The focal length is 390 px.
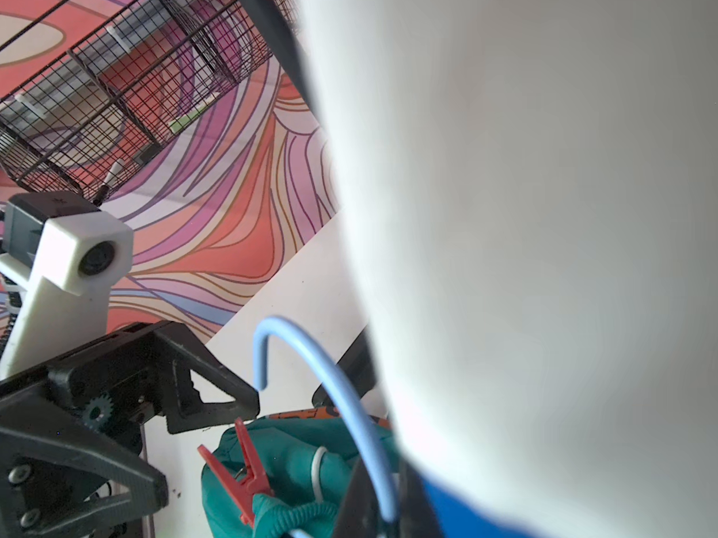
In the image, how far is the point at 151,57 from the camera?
1.801 ft

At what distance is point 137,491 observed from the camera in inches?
7.41

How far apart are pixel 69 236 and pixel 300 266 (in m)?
0.484

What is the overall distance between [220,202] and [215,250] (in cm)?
8.1

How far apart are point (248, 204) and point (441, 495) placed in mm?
657

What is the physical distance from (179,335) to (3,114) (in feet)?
1.443

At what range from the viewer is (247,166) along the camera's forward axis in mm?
681

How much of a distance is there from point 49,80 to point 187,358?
45.5cm

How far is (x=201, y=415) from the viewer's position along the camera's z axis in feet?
0.844

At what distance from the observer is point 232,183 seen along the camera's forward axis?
68.1 cm

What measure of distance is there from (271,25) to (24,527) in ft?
1.046

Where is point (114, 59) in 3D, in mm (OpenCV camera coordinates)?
(-314, -256, 525)

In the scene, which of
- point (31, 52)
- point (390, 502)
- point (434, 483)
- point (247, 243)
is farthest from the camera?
point (247, 243)

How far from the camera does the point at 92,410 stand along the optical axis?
0.723 feet

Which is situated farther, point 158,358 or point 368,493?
point 158,358

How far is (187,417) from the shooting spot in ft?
0.852

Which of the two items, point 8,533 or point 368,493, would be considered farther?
point 8,533

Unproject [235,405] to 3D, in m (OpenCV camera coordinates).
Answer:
(-0.073, 0.077, 0.246)

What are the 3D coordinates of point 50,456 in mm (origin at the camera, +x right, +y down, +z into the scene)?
(-133, 76, 184)

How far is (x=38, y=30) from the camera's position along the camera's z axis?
1.639ft

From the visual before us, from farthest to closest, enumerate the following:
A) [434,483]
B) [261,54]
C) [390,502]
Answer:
[261,54]
[434,483]
[390,502]

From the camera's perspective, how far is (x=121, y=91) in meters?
0.536

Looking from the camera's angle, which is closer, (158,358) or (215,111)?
(158,358)
